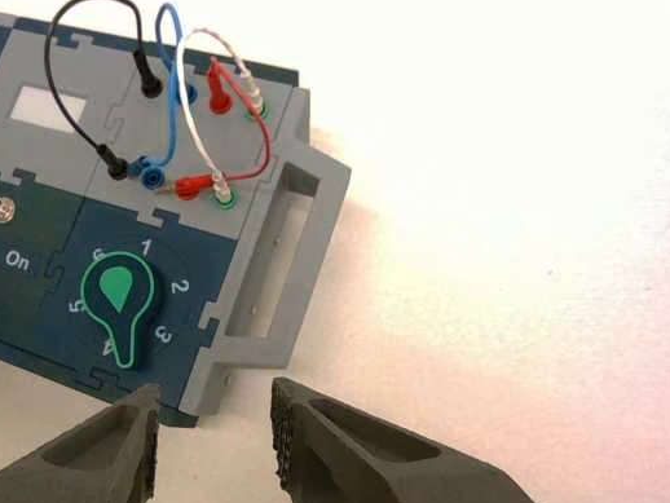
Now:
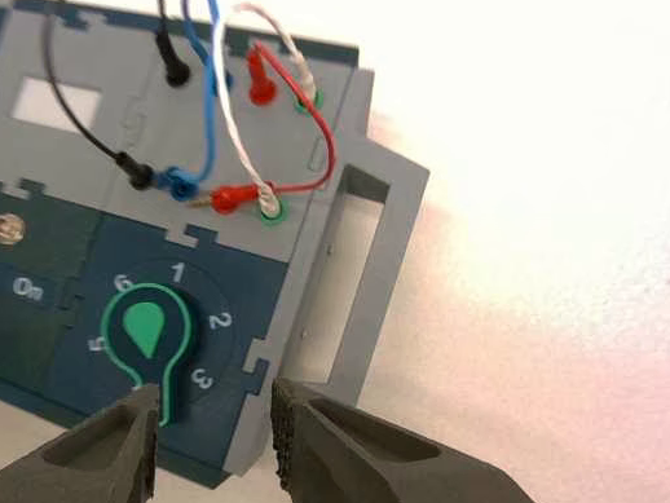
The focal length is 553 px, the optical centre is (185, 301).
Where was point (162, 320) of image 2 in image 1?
[131, 281]
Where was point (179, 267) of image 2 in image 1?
[147, 242]
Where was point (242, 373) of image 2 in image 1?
[197, 329]
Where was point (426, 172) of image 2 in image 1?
[348, 169]
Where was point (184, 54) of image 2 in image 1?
[157, 71]
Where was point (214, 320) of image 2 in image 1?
[174, 286]
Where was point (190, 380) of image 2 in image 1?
[154, 335]
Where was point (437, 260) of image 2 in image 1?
[367, 253]
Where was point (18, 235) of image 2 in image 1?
[10, 216]
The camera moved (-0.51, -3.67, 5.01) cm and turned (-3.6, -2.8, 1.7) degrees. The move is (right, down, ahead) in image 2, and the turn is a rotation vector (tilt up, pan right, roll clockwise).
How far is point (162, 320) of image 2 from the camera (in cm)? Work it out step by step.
In image 1: (131, 281)
Lens distortion: small
Without the rotation = (131, 281) rotated by (3.6, 2.8, -1.7) degrees = (157, 247)
Disparity in y = 247 − 320 = -73 px
Pixels from centre = 247 − 301 = -54 px
Depth = (focal length × move down − pixels from centre × move ahead) ÷ disparity = (553 × (-3.67) − (-54) × 5.01) ÷ (-73) = (-2029.51 − (-270.54)) ÷ (-73) = -1758.97 ÷ (-73) = 24.1 cm
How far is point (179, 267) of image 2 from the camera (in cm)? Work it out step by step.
In image 1: (147, 242)
Lens distortion: small
Without the rotation = (147, 242) rotated by (3.6, 2.8, -1.7) degrees = (172, 208)
Disparity in y = 208 − 267 = -59 px
Pixels from centre = 208 − 301 = -93 px
Depth = (focal length × move down − pixels from centre × move ahead) ÷ disparity = (553 × (-3.67) − (-93) × 5.01) ÷ (-59) = (-2029.51 − (-465.93)) ÷ (-59) = -1563.58 ÷ (-59) = 26.5 cm
